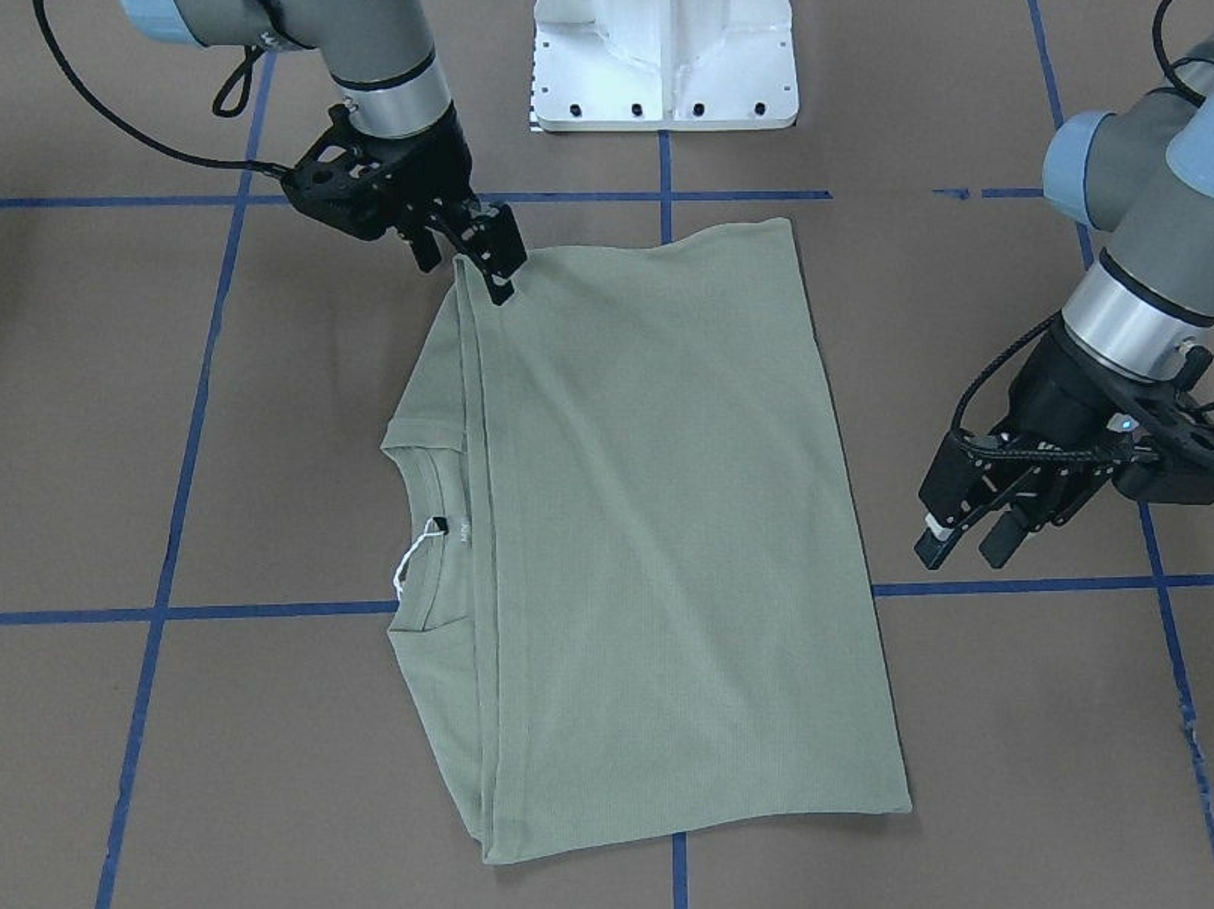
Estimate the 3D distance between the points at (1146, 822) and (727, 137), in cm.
71.2
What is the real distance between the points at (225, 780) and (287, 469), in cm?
24.9
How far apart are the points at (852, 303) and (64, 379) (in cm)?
68.7
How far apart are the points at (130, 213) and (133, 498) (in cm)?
29.6
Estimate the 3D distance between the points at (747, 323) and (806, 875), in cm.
44.7
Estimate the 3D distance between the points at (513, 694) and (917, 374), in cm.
43.9
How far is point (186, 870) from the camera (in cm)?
73.4
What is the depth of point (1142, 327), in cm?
57.2
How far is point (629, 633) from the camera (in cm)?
81.1
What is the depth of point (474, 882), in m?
0.74
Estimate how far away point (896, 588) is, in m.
0.84
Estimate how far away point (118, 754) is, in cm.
76.4
